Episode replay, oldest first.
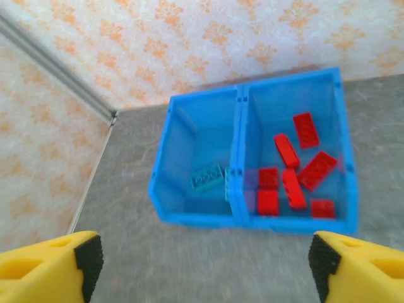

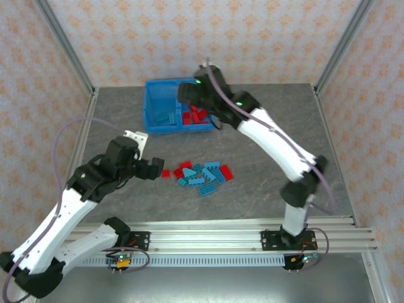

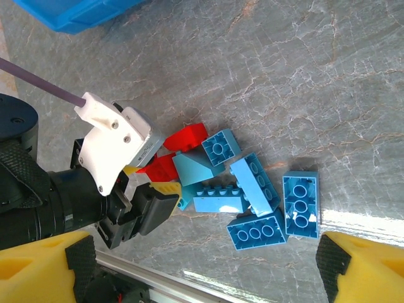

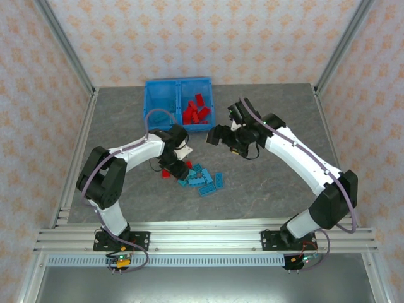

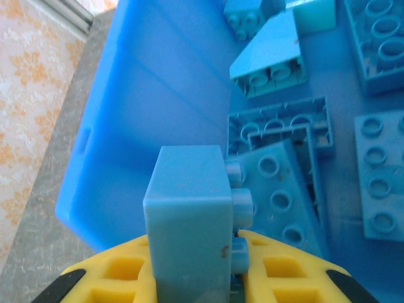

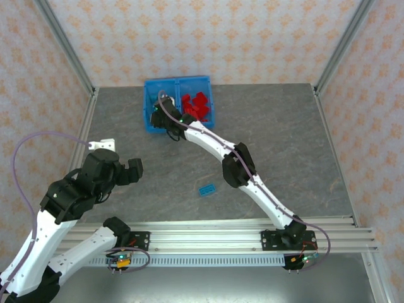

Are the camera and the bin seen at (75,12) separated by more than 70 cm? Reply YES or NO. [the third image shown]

NO

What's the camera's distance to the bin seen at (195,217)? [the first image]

41.4 cm

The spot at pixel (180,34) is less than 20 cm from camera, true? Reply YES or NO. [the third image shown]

NO

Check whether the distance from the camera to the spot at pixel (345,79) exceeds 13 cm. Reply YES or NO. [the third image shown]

YES

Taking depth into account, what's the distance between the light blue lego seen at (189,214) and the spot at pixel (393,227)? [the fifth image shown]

10.7 cm

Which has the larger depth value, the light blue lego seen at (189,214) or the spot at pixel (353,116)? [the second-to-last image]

The spot at pixel (353,116)

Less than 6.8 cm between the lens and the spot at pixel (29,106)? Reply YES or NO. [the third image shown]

NO

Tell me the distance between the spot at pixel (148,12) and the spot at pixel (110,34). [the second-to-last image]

2.5 cm

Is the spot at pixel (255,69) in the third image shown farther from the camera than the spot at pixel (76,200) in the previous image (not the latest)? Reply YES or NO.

YES

